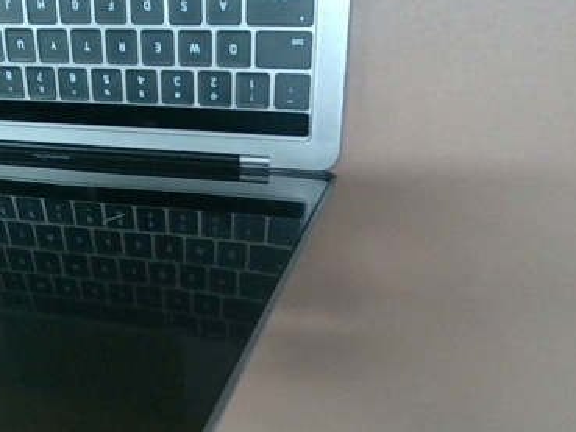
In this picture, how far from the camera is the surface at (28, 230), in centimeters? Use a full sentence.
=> The distance between the lens and the surface at (28, 230) is 22.1 centimeters.
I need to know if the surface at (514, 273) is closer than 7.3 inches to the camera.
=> no
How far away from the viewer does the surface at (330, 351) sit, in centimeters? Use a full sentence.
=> Measured from the camera, the surface at (330, 351) is 32.5 centimeters away.
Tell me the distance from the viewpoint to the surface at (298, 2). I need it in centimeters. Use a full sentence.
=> The camera is separated from the surface at (298, 2) by 27.4 centimeters.
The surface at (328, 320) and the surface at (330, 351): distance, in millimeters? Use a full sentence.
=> The direct distance between the surface at (328, 320) and the surface at (330, 351) works out to 19 millimeters.
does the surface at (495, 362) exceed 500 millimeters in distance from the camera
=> no
